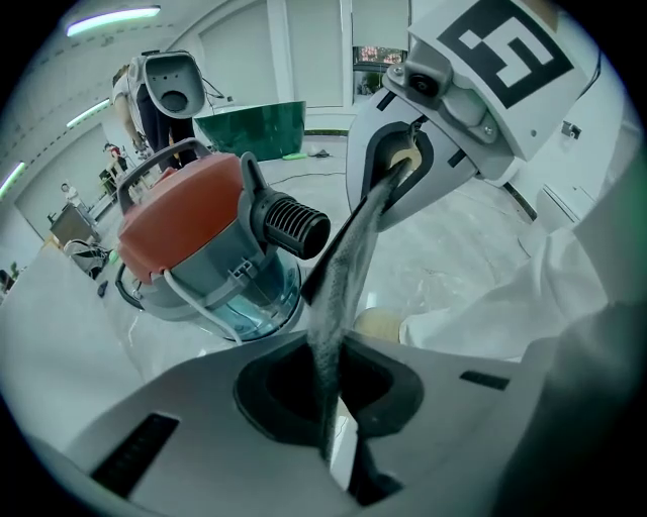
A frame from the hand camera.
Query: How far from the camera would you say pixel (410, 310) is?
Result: 17.6 inches.
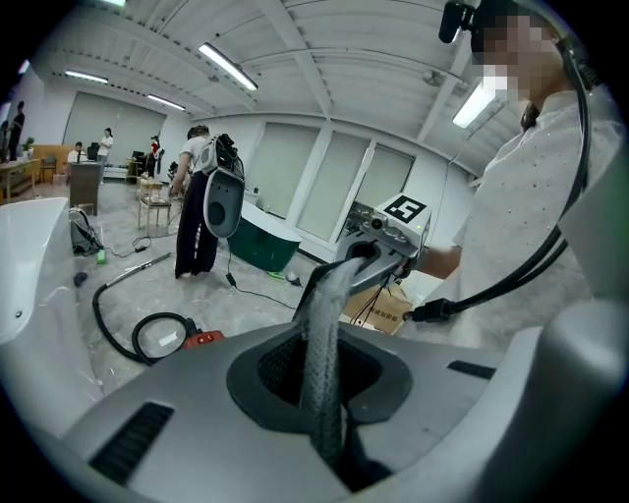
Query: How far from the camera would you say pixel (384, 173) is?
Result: 98.6 inches.
